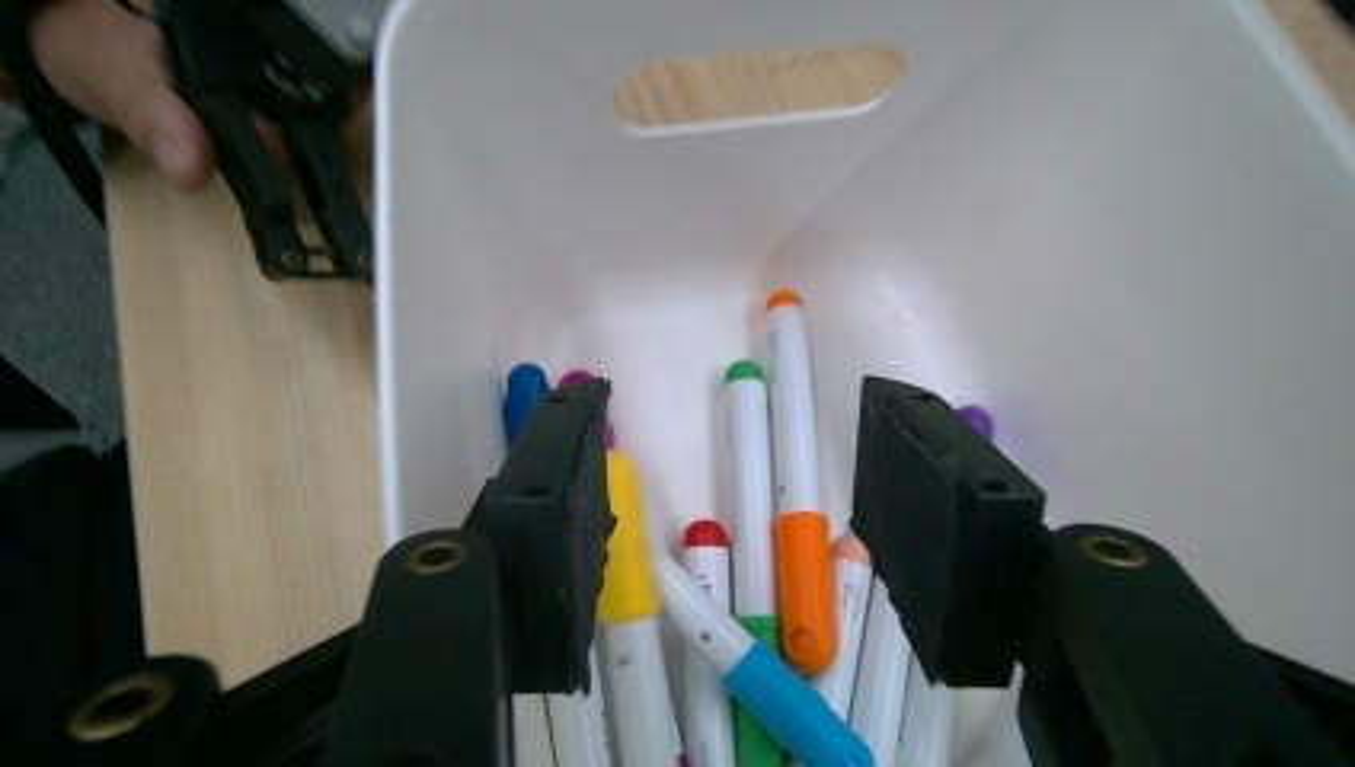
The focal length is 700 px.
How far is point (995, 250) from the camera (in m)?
0.23
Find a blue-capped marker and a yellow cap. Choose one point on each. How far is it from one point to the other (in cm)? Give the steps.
Blue-capped marker: pixel (768, 688), depth ~ 19.6 cm
Yellow cap: pixel (627, 599), depth ~ 20.8 cm
Gap in the image plane ~ 4.6 cm
Depth gap = 20.8 - 19.6 = 1.2 cm
Total distance = sqrt(gap in the image plane**2 + depth gap**2) = sqrt(4.6**2 + 1.2**2) = 4.8 cm
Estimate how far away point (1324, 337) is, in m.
0.14
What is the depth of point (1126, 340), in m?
0.19
